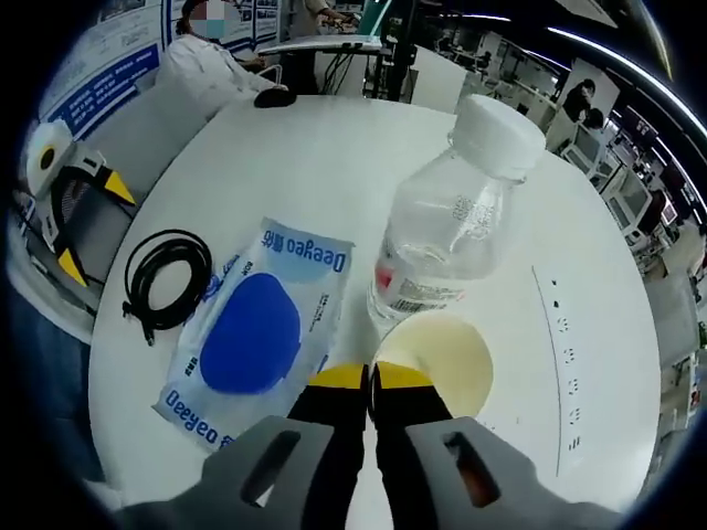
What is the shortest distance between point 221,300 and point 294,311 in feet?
0.23

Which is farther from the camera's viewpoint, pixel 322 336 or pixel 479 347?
pixel 322 336

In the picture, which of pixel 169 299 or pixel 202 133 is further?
pixel 202 133

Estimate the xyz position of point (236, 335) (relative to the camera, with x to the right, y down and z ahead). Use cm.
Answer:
(-10.2, 6.2, 15.9)

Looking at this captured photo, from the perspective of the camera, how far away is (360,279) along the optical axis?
0.21m

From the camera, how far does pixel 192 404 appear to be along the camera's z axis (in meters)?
0.12

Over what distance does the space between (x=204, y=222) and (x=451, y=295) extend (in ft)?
0.87

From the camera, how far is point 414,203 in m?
0.09

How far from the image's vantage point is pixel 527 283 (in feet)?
0.77

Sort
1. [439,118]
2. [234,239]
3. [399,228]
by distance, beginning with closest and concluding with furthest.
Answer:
[399,228], [234,239], [439,118]

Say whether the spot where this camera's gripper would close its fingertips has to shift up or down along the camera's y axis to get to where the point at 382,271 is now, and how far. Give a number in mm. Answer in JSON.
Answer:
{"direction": "up", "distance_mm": 48}

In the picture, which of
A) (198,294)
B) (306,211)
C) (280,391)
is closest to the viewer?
(280,391)

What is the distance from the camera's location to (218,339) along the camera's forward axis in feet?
0.51

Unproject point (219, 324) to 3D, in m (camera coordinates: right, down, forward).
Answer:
(-0.121, 0.055, 0.161)

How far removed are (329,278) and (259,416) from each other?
12.6 cm

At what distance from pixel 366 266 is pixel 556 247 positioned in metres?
0.31

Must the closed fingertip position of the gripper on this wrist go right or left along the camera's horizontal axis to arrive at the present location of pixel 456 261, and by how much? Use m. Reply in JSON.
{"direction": "right", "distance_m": 0.026}

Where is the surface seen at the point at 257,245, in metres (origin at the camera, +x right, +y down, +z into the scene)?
(-0.103, -0.012, 0.209)

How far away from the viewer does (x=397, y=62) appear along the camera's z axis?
457 mm

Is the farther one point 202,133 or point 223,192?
point 202,133

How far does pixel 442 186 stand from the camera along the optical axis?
3.19 inches

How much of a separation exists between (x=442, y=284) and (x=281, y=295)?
0.13m

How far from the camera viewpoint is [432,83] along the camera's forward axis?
4.792 feet

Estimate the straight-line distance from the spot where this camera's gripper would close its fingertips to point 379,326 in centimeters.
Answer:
6.2

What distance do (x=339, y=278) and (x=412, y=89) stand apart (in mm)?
1969

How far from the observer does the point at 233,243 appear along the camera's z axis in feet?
0.71

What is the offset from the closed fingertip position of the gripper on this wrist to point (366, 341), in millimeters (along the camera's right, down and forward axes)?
(-10, 14, 55)
